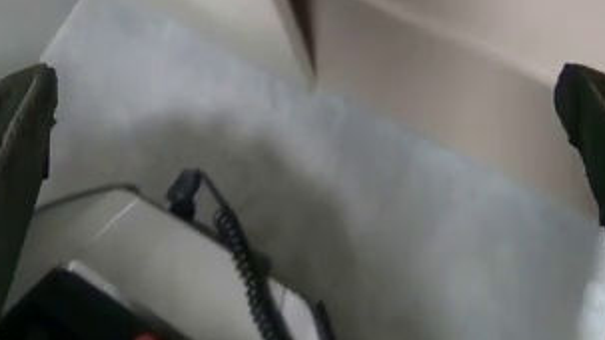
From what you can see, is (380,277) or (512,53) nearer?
(512,53)

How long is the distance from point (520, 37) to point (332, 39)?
1.052 ft

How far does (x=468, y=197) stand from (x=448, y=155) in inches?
2.25

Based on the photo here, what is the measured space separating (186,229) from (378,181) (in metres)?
0.29

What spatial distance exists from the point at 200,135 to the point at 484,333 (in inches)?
17.02

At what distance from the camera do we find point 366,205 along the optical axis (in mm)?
851

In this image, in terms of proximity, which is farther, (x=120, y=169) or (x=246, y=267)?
(x=120, y=169)

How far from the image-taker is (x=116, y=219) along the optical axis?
663mm

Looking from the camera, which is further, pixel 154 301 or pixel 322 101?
pixel 322 101

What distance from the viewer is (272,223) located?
2.836 feet

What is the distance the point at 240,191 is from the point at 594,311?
44.2 cm

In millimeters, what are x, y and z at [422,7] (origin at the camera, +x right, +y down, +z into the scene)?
(84, -115, 460)

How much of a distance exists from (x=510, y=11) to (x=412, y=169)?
414mm

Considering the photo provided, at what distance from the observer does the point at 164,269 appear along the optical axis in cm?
64.6

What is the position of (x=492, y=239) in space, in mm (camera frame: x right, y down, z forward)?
(227, 81, 822)

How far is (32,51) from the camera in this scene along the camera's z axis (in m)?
0.93

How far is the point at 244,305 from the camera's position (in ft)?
2.07

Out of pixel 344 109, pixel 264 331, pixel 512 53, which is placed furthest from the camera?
pixel 344 109

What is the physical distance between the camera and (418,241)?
0.83 metres

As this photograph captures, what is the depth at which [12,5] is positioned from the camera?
85.4 cm

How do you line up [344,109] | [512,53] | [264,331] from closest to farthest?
[512,53] → [264,331] → [344,109]

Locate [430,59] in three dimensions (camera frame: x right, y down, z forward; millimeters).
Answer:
(139, -122, 721)

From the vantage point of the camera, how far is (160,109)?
2.994 ft
